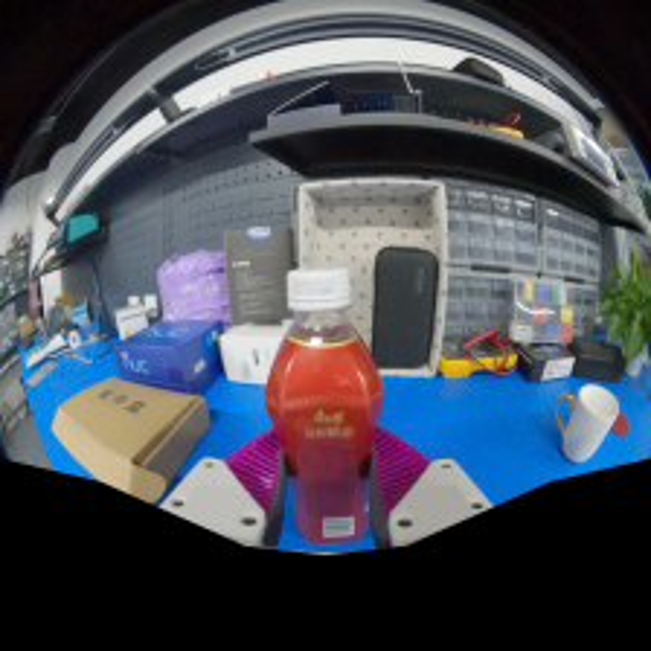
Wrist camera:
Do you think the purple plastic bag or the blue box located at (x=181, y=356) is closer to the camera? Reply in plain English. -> The blue box sits closer.
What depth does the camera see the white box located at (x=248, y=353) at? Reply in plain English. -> The white box located at (x=248, y=353) sits about 445mm away.
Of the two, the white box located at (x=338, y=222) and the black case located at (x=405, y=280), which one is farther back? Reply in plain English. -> It's the white box.
